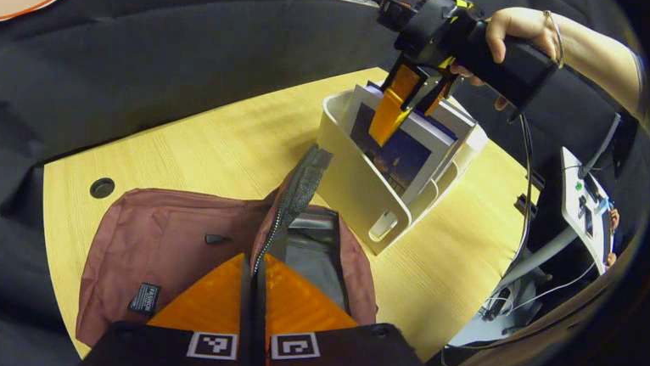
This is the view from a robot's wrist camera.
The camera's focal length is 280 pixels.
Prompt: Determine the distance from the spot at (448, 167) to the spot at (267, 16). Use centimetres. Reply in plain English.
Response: The vector from the spot at (448, 167) to the spot at (267, 16) has a length of 49.5cm.

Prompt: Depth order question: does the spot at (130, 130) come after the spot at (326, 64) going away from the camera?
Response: Nope.

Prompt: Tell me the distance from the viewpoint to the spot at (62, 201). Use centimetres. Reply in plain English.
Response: In camera coordinates, the spot at (62, 201) has a depth of 35.6cm.

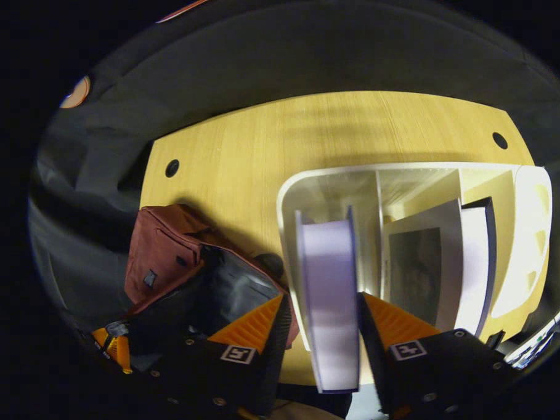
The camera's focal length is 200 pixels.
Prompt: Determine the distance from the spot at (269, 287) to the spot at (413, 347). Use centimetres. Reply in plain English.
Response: The vector from the spot at (269, 287) to the spot at (413, 347) has a length of 26.6cm.

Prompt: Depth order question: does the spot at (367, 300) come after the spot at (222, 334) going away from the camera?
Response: Yep.

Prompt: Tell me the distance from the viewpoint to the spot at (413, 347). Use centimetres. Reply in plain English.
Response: In camera coordinates, the spot at (413, 347) has a depth of 5.0cm.

